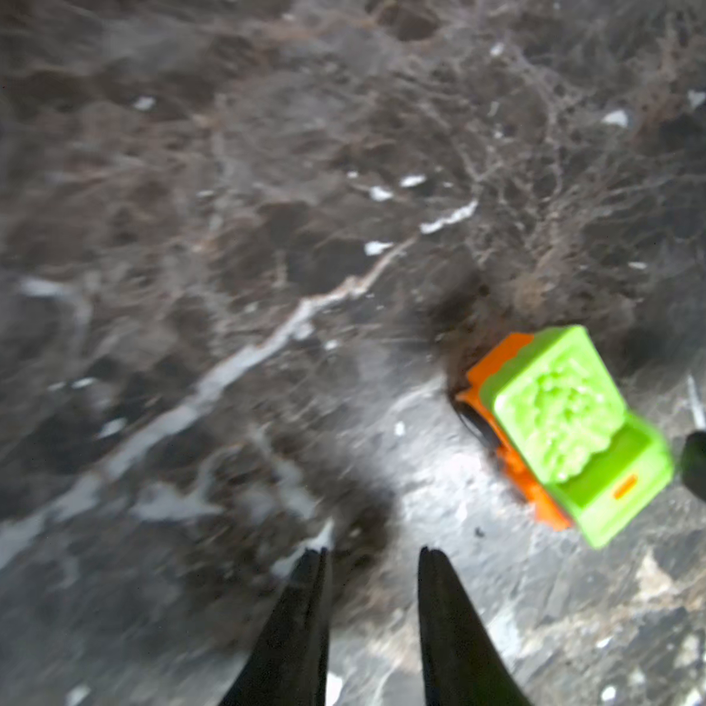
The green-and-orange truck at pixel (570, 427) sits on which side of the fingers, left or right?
Pretty sure it's right.
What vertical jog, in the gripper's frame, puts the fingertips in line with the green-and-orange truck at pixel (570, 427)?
3.4 cm up in the wrist view.
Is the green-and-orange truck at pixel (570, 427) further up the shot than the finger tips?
Yes.
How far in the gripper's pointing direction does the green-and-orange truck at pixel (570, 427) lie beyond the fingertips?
Estimated 0.6 cm.
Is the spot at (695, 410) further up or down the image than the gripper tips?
The spot at (695, 410) is further up in the image.
